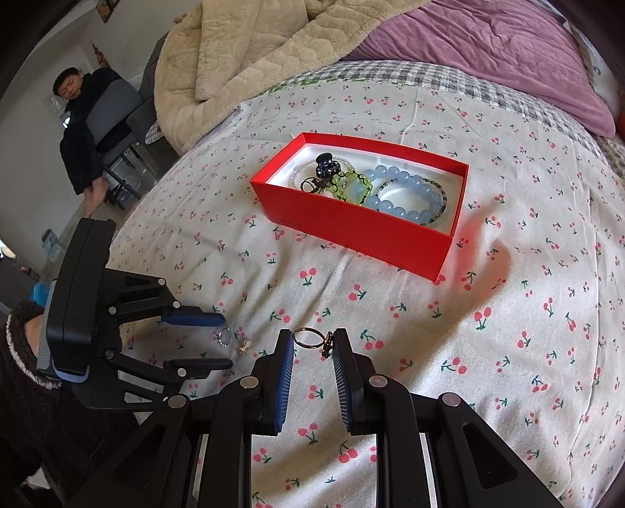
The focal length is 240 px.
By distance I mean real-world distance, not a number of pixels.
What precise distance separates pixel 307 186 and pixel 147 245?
0.929 ft

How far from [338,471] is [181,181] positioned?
49.6cm

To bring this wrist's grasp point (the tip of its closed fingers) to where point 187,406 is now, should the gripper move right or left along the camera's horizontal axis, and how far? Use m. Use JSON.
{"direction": "left", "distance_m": 0.042}

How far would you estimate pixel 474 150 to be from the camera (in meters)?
0.219

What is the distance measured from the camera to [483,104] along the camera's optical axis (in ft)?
0.762

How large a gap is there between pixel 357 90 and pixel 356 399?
17.44 inches

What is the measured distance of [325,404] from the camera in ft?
0.498

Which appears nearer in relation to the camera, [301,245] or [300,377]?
[300,377]

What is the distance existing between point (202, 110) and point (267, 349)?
2.208 ft

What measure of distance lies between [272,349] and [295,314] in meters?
0.034

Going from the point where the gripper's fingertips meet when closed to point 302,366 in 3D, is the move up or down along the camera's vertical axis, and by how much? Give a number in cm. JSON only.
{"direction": "down", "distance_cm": 3.1}

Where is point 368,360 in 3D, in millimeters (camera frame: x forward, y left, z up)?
(94, -23, -36)

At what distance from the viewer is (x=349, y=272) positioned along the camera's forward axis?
0.650ft

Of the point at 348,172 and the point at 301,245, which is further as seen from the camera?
the point at 301,245

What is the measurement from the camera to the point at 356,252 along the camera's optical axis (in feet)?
0.682

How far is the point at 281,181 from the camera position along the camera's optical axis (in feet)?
0.742

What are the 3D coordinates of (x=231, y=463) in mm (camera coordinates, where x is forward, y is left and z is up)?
(44, 20, -47)

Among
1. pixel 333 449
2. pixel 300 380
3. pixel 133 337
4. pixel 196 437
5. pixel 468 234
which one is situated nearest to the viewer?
pixel 196 437

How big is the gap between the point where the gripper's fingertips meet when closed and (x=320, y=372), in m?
0.050

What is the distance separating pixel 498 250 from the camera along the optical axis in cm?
16.5

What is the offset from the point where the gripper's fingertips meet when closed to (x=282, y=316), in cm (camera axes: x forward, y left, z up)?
(6.6, 2.6, 0.3)

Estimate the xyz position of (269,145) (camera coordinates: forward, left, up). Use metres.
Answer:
(0.333, 0.068, 0.201)

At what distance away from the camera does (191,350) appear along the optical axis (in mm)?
196

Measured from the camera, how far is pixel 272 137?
337mm

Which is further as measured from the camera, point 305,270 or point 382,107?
point 382,107

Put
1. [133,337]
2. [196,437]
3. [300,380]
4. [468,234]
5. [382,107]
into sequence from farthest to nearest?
[382,107]
[133,337]
[468,234]
[300,380]
[196,437]

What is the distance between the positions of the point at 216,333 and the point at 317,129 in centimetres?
30.0
